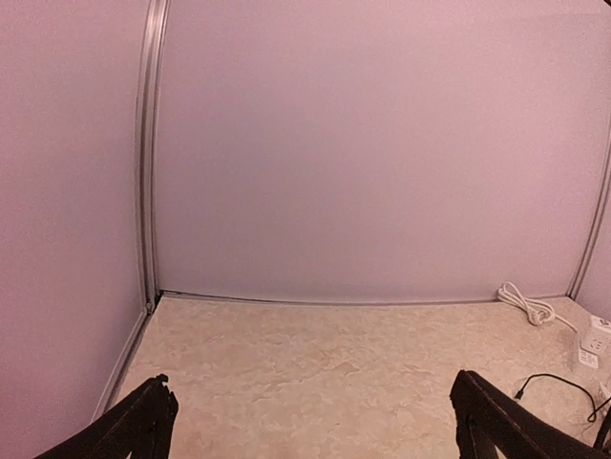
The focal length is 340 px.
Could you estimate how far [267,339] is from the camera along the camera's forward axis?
54.8cm

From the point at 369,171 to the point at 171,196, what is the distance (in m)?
0.381

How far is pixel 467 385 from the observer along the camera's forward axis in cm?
8.4

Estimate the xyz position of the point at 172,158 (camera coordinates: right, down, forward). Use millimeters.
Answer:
(-246, -132, 577)

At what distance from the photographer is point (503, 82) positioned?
611 mm

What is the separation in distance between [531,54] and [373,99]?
1.428 ft

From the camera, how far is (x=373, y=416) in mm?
404

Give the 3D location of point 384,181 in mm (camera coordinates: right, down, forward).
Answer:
(152, -96, 648)

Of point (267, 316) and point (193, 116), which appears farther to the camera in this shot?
point (267, 316)

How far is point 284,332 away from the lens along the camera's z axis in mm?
574

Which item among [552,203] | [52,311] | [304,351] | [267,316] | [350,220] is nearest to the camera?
[52,311]

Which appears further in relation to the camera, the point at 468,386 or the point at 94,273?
the point at 94,273

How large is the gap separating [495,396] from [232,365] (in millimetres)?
462

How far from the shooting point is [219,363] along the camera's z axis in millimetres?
473

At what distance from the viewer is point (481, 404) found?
0.243 ft

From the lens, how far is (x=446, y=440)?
1.185ft

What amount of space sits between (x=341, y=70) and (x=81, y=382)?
647mm
